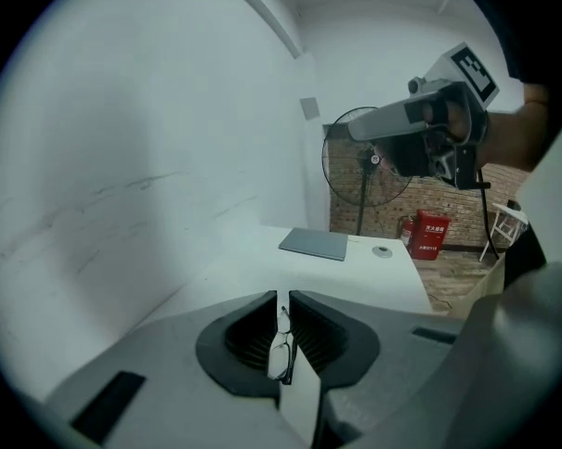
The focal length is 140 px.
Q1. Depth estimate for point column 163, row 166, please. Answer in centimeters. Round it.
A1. 27

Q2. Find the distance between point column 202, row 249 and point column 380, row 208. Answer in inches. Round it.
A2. 71

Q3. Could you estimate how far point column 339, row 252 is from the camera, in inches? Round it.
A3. 16

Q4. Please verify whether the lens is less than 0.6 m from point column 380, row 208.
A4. No.

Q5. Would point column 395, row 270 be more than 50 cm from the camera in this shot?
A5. No.

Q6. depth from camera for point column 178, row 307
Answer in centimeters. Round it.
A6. 26

